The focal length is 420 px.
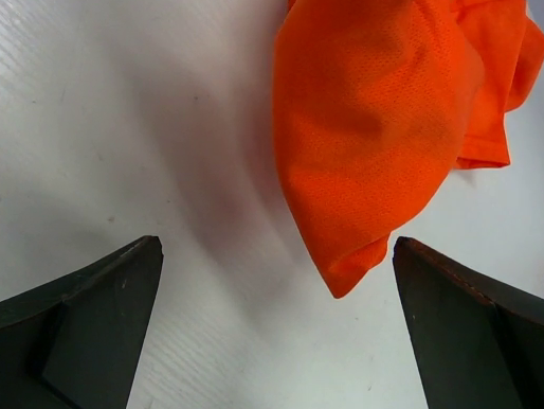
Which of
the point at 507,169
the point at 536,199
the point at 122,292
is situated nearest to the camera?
the point at 122,292

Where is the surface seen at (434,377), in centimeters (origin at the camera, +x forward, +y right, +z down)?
(11.1, 4.3, 4.6)

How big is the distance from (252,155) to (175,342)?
0.313ft

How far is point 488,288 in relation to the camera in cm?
9.2

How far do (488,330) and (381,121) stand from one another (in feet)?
0.239

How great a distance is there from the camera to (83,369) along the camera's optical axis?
95 millimetres

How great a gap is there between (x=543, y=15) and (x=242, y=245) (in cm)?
52.6

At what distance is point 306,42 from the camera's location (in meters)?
0.123

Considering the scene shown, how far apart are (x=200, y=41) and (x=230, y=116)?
3.8 cm

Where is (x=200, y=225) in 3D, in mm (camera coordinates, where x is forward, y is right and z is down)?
(192, -33, 9)

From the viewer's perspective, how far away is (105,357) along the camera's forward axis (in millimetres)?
106

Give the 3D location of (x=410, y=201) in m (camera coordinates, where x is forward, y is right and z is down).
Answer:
(0.154, 0.051, -0.001)

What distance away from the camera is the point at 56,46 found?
15.8 cm

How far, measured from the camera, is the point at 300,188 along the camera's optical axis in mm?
146

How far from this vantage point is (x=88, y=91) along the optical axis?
0.541ft

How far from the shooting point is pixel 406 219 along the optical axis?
0.513 feet

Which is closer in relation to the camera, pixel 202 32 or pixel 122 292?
pixel 122 292

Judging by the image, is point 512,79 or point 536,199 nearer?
point 512,79

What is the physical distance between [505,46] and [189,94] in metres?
0.263

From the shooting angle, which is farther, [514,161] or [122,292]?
[514,161]

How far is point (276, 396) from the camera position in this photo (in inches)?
8.28

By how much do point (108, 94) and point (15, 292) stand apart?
0.083 meters

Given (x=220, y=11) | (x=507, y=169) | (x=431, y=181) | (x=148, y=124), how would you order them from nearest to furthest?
1. (x=431, y=181)
2. (x=148, y=124)
3. (x=220, y=11)
4. (x=507, y=169)
